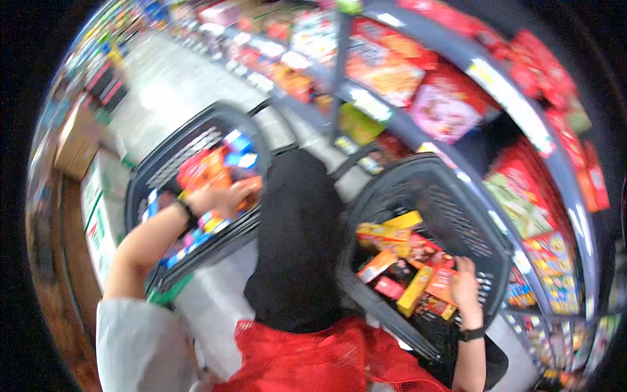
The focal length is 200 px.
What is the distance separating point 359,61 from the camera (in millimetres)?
414

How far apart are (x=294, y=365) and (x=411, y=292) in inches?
15.01

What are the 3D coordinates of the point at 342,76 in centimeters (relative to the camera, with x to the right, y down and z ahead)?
(3.0, -38.7, 49.0)

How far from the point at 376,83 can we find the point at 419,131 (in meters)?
0.17

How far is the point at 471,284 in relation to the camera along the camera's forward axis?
34.3cm

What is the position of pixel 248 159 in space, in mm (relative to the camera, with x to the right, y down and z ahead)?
(-213, -129, 468)

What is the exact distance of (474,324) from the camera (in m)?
0.28

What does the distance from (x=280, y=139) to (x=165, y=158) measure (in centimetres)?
38.1

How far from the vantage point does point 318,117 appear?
0.82m

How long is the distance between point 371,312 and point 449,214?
36.1 cm

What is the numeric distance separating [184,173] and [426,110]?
701 millimetres

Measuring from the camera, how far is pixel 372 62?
15.55 inches

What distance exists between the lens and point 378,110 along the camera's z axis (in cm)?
47.9

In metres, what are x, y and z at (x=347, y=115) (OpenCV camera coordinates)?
(0.054, -0.337, 0.661)

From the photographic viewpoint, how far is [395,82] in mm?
412

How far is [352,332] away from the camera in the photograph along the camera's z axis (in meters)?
0.32

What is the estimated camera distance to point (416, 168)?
0.42 m

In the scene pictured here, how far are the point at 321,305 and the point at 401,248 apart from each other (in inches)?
12.91
